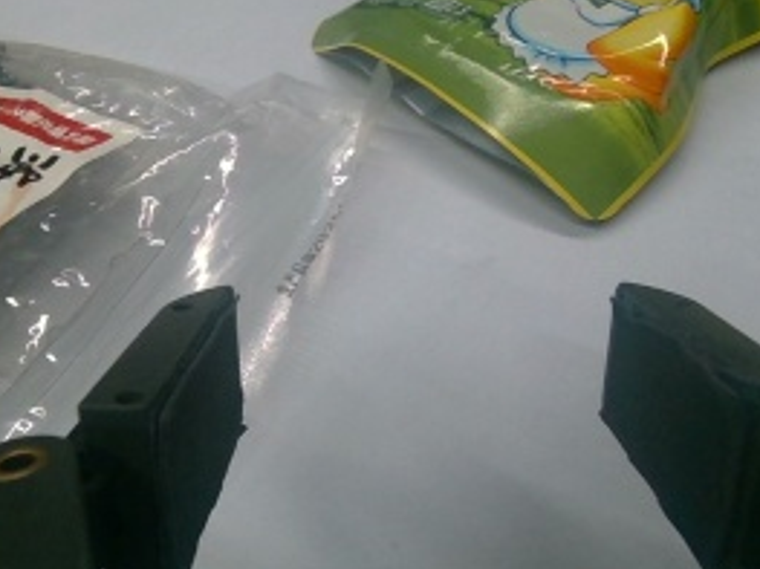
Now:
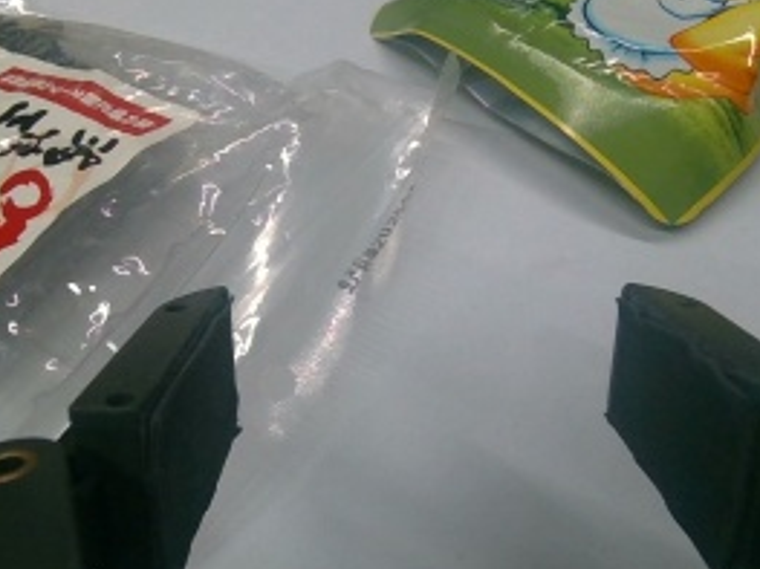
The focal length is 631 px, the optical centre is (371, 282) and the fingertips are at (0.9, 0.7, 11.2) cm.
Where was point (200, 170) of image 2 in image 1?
[140, 182]
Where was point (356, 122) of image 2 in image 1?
[294, 132]
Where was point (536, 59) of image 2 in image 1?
[464, 67]
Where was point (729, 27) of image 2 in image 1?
[641, 33]
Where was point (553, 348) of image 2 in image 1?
[485, 343]
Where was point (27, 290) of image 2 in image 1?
out of view
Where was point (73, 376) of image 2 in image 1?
[15, 389]
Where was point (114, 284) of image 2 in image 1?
[53, 297]
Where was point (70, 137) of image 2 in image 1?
[10, 154]
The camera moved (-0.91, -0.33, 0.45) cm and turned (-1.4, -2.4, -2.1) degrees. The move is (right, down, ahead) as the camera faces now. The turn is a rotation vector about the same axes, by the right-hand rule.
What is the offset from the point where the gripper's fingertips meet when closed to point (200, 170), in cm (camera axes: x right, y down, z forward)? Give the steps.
Same point in image 1: (140, 182)
Lens distortion: small
Corrected for the turn = (140, 182) rotated by (1.4, 2.4, 2.1) degrees = (173, 160)
Parallax in x = 173 − 200 = -27 px
Pixels from centre = 173 − 371 = -198 px
Depth = (focal length × move right − pixels from centre × move ahead) ÷ parallax = (631 × (-0.91) − (-198) × 0.45) ÷ (-27) = (-574.21 − (-89.1)) ÷ (-27) = -485.11 ÷ (-27) = 18.0 cm
Right of the camera = (x − centre x) × depth ÷ focal length = (200 − 371) × 18.0 ÷ 631 = -4.9 cm
Down from the camera = (y − centre y) × depth ÷ focal length = (170 − 282) × 18.0 ÷ 631 = -3.2 cm
From the fingertips = (right, down, depth) − fingertips = (-4.9, -3.2, 18.0) − (0.9, 0.7, 11.2) = (-5.8, -3.9, 6.8) cm
Between the fingers? no
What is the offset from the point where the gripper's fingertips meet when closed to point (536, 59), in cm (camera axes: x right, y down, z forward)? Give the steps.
Same point in image 1: (464, 67)
Lens distortion: small
Corrected for the turn = (464, 67) rotated by (1.4, 2.4, 2.1) degrees = (500, 52)
Parallax in x = 500 − 536 = -36 px
Pixels from centre = 500 − 371 = 129 px
Depth = (focal length × move right − pixels from centre × move ahead) ÷ parallax = (631 × (-0.91) − 129 × 0.45) ÷ (-36) = (-574.21 − 58.05) ÷ (-36) = -632.26 ÷ (-36) = 17.6 cm
Right of the camera = (x − centre x) × depth ÷ focal length = (536 − 371) × 17.6 ÷ 631 = 4.6 cm
Down from the camera = (y − centre y) × depth ÷ focal length = (59 − 282) × 17.6 ÷ 631 = -6.2 cm
From the fingertips = (right, down, depth) − fingertips = (4.6, -6.2, 17.6) − (0.9, 0.7, 11.2) = (3.7, -6.9, 6.4) cm
Between the fingers? no
